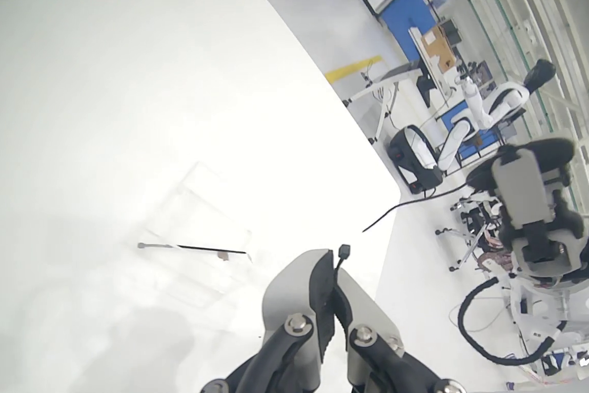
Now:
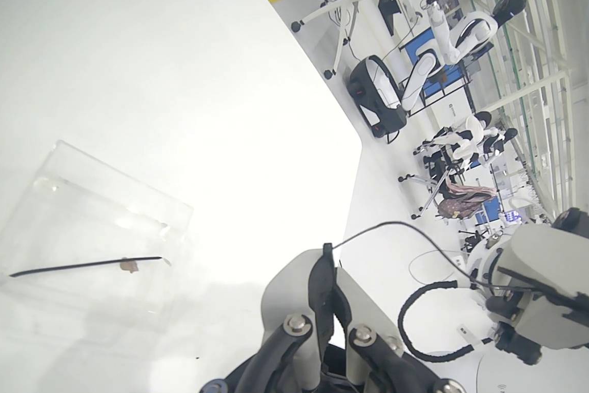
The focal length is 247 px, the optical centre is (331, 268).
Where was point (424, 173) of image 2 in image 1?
[462, 227]
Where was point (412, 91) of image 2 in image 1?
[448, 153]
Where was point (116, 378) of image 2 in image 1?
[202, 336]
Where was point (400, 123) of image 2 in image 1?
[436, 181]
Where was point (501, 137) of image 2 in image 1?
hidden
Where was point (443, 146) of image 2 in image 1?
[480, 203]
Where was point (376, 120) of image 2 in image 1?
[413, 179]
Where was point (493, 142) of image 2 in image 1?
hidden
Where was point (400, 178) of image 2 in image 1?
[437, 231]
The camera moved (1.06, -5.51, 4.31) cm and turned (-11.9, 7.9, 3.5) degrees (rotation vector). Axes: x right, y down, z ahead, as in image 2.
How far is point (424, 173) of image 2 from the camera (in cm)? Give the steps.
In image 1: (462, 227)
Lens distortion: small
With the camera's turn undone = (462, 227) rotated by (11.9, -7.9, -3.5) degrees = (423, 169)
Parallax in y = 169 - 173 = -4 px, too small to triangulate
Depth ≈ 383.1 cm
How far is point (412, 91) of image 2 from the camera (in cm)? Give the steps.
In image 1: (448, 153)
Lens distortion: too large to triangulate
Depth ≈ 230.9 cm
